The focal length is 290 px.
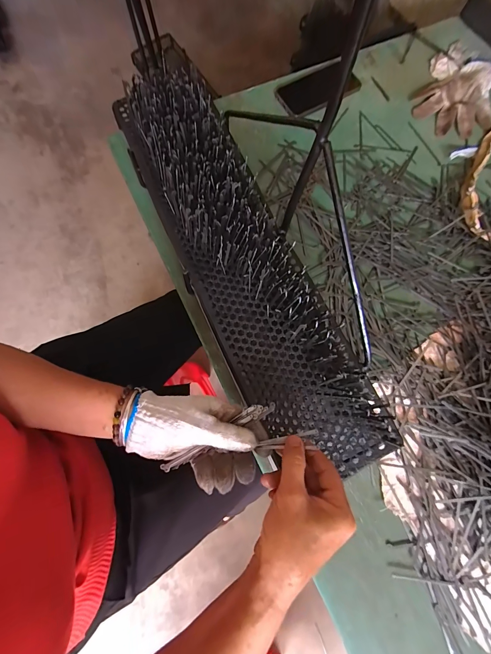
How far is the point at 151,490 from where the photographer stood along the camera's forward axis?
1.318 ft

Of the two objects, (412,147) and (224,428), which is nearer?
(224,428)

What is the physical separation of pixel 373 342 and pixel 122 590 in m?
0.473

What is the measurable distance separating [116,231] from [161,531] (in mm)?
1109

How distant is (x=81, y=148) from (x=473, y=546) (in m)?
1.693

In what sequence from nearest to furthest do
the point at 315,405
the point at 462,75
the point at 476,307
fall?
the point at 315,405
the point at 476,307
the point at 462,75

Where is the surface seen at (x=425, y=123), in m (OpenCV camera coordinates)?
(0.356, -0.403, 0.577)

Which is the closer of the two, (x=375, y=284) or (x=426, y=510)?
(x=426, y=510)

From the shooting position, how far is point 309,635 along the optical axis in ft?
2.805

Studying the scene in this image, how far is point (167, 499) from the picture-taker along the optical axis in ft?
1.367

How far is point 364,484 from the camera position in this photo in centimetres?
40.1

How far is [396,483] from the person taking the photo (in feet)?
1.321

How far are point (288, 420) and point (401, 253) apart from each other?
35.0 cm

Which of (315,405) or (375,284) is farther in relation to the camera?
(375,284)

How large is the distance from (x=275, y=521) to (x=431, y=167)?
0.641 meters

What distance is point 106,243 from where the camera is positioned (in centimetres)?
119.2

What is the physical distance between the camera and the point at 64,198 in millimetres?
1212

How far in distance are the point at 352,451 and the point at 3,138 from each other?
5.840 feet

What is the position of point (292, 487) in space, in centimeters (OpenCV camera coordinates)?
(4.1, 13.9, 25.2)

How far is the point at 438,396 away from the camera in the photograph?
42.9 cm

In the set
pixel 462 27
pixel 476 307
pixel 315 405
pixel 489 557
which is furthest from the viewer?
pixel 462 27

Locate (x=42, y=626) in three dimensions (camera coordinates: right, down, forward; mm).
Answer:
(-141, 208, 202)

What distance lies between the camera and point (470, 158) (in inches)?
21.70
